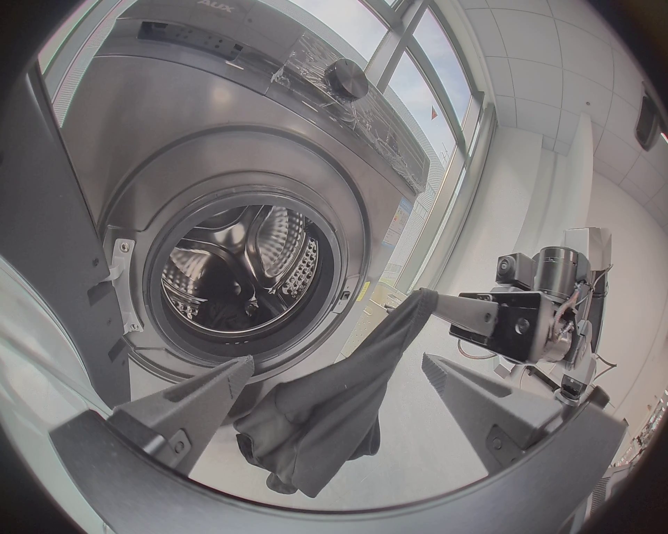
The estimated depth of the surface at (434, 179) from the camera is 1585 mm.
In camera coordinates, the surface at (236, 215) has a depth of 439 mm.
As the crow flies, the surface at (472, 149) to the surface at (434, 179) is 856 mm.
